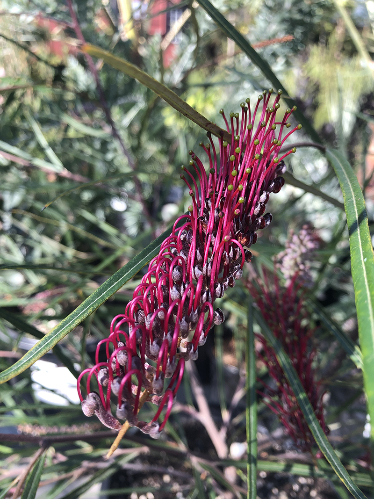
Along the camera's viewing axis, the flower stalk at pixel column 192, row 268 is 0.10 metres out.
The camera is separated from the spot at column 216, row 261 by 0.10 metres.
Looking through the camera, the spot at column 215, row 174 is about 0.11 metres away.
